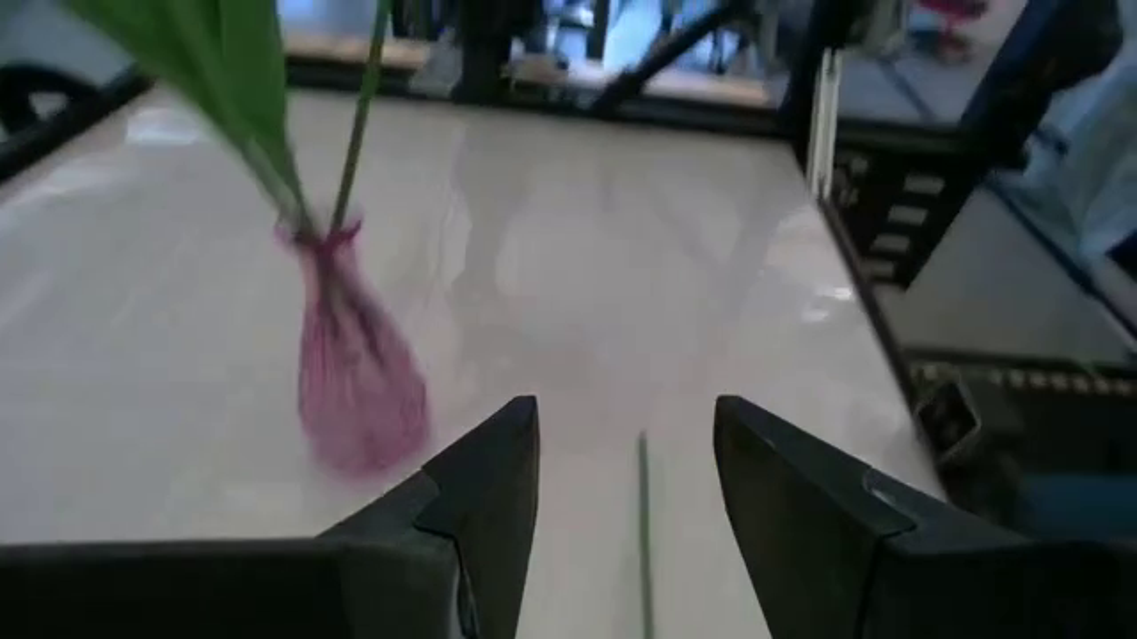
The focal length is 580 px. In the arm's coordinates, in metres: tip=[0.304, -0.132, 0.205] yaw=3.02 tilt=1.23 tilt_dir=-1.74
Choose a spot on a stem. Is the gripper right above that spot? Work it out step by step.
Stem: at (644, 522)
Spot straight below the gripper: below the image
Gap right in the image ~ 0.054 m
Gap up in the image ~ 0.102 m
Image right, in the arm's axes = (cos(yaw), sin(yaw)) = (cos(3.02), sin(3.02)) = (-0.993, 0.121)
Image up, in the arm's axes = (-sin(yaw), cos(yaw)) = (-0.121, -0.993)
Move = gap right * image right + gap up * image up = 0.054 * (-0.993, 0.121) + 0.102 * (-0.121, -0.993) = (-0.066, -0.095) m
Target = tip + move = (0.304, -0.132) + (-0.066, -0.095) = (0.238, -0.227) m
Length of the move = sqrt((-0.066)**2 + (-0.095)**2) = 0.116 m
Lined up (within 0.02 m)? 0.116 >= 0.02, so no
